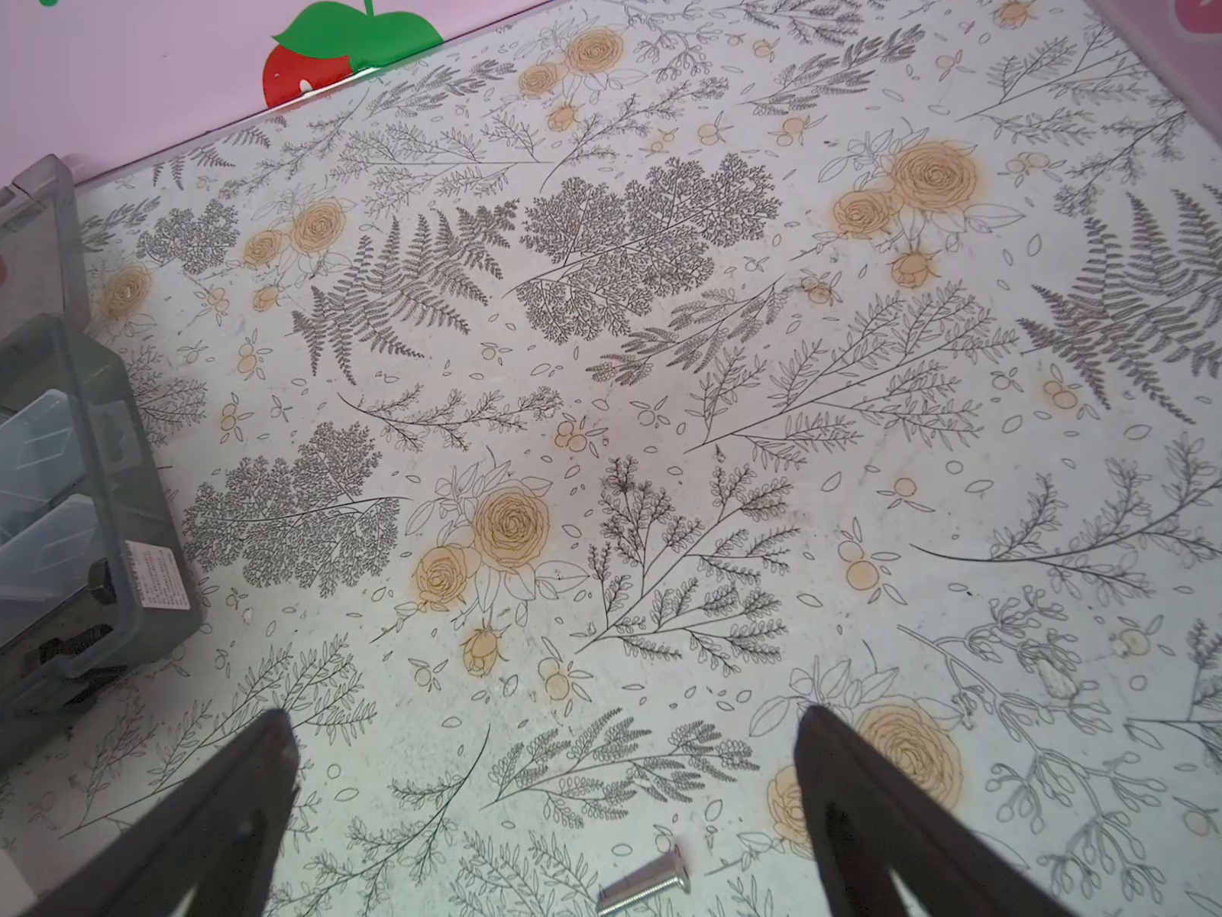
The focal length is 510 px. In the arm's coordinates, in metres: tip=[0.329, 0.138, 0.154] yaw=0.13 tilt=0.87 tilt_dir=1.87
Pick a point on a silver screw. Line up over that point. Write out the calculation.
Silver screw: pixel (643, 877)
Spot straight below the gripper: (612, 704)
Gap right in the image: about 0.009 m
Gap up in the image: about -0.059 m
Image right, in the arm's axes = (cos(yaw), sin(yaw)) = (cos(0.13), sin(0.13)) = (0.992, 0.130)
Image up, in the arm's axes = (-sin(yaw), cos(yaw)) = (-0.130, 0.992)
Move = gap right * image right + gap up * image up = 0.009 * (0.992, 0.130) + (-0.059) * (-0.130, 0.992) = (0.017, -0.057) m
New position = tip + move = (0.329, 0.138) + (0.017, -0.057) = (0.346, 0.081) m
Length of the move = sqrt(0.017^2 + (-0.057)^2) = 0.059 m
Lined up before the move (within 0.02 m)? 0.059 >= 0.02, so no
